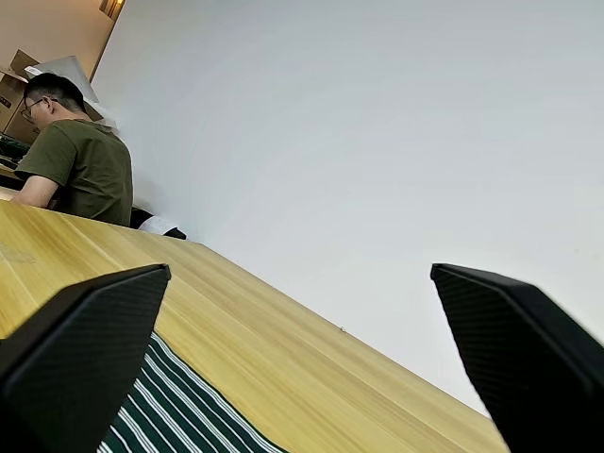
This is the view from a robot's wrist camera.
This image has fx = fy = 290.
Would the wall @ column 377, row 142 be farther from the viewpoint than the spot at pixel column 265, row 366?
Yep.
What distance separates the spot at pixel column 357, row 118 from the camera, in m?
Along the camera's viewing axis, the spot at pixel column 357, row 118 is 0.877 metres out.
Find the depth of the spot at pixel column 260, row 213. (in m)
The spot at pixel column 260, row 213 sits 1.023 metres from the camera.
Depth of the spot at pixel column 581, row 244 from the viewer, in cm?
From the viewpoint of this photo, the spot at pixel column 581, row 244 is 58.7 centimetres away.
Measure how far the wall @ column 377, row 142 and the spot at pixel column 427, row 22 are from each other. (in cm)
Between the wall @ column 377, row 142 and the spot at pixel column 427, row 22, the distance is 36.6 centimetres.
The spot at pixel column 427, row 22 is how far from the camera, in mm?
The spot at pixel column 427, row 22 is at a depth of 818 millimetres.
